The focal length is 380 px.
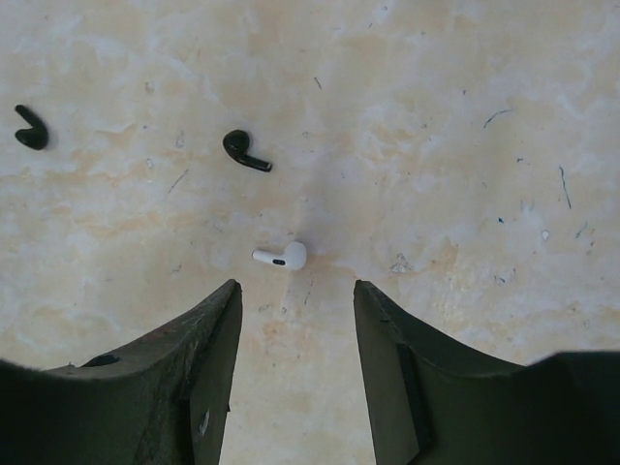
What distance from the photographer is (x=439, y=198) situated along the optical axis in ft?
0.72

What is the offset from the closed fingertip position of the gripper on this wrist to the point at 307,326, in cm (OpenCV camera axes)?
(0.2, 3.6, 8.5)

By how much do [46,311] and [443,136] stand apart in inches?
10.98

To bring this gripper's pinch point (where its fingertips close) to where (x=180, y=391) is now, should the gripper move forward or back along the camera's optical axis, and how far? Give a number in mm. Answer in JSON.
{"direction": "back", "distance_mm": 76}

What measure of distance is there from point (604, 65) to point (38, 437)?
0.28 meters

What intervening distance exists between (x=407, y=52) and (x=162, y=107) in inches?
5.95

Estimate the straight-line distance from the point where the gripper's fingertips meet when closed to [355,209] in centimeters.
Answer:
9.0

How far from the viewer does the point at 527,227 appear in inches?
8.45

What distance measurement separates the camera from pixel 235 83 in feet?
0.75

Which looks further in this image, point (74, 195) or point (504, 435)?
point (74, 195)

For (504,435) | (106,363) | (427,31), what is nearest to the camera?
(504,435)

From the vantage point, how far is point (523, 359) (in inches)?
8.65

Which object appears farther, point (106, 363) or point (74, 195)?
point (74, 195)

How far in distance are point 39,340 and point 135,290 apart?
0.08m

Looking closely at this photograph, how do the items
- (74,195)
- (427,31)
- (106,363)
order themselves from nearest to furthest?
(106,363), (427,31), (74,195)

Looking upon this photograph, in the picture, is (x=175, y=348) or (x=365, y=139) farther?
(x=365, y=139)

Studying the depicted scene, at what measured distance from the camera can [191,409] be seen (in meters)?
0.08

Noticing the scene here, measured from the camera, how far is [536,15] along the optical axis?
0.679 feet

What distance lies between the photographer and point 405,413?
78mm

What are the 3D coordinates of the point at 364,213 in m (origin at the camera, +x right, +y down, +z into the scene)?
(0.032, -0.013, 0.225)

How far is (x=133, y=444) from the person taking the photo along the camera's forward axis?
2.27 inches

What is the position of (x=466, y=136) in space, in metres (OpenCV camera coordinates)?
(0.089, -0.057, 0.215)

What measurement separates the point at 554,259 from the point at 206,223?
0.675ft

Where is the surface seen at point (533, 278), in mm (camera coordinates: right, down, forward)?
(128, 25, 216)

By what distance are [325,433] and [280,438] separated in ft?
0.10

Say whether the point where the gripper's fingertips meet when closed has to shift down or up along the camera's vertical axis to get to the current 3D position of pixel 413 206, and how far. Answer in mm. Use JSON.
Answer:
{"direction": "up", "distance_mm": 37}

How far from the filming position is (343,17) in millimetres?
219
